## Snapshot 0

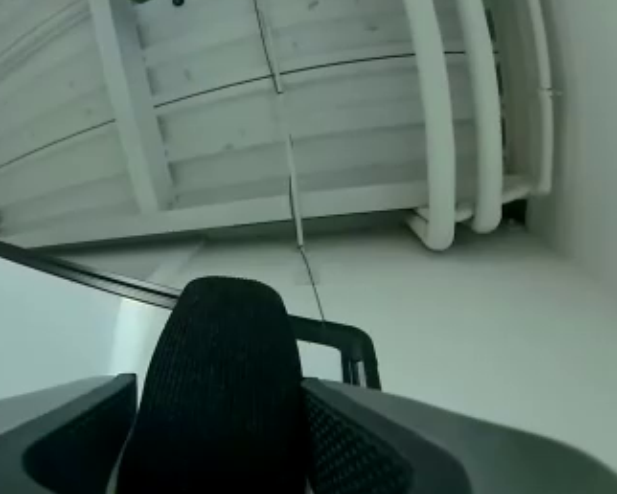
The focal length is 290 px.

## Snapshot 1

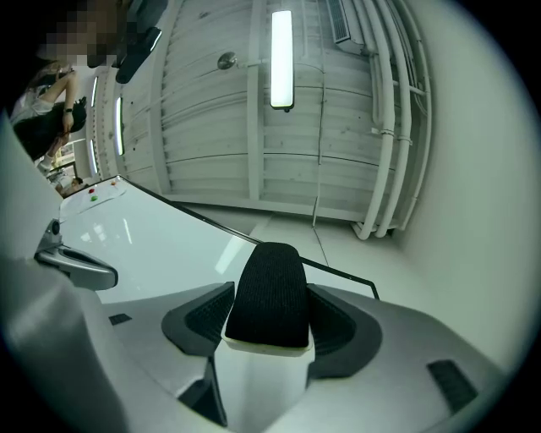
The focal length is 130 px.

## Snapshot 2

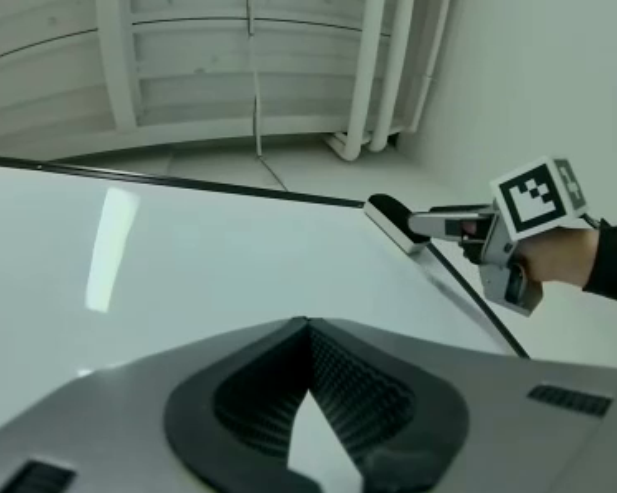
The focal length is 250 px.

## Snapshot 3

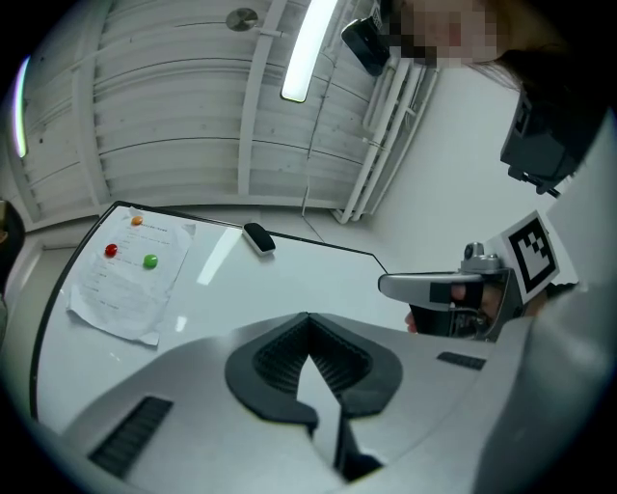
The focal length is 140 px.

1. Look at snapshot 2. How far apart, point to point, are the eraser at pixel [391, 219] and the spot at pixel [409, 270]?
around 8.4 centimeters
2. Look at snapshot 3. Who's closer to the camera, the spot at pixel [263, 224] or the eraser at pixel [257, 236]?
the eraser at pixel [257, 236]
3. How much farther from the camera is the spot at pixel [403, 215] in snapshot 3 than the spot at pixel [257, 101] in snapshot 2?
38.3 centimeters
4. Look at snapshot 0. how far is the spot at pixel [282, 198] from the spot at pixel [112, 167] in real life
around 98.5 centimeters
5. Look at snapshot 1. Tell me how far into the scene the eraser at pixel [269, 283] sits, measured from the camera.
around 9.8 centimeters
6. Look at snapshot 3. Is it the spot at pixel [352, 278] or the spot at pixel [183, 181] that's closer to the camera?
the spot at pixel [352, 278]
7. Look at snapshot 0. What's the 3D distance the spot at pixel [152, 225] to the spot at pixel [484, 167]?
around 134.0 centimeters
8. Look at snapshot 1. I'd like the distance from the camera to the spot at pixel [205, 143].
around 142.3 centimeters
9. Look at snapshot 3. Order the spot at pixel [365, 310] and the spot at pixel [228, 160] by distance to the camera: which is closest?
the spot at pixel [365, 310]
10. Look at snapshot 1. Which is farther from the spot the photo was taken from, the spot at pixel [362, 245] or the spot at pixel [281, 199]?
the spot at pixel [281, 199]
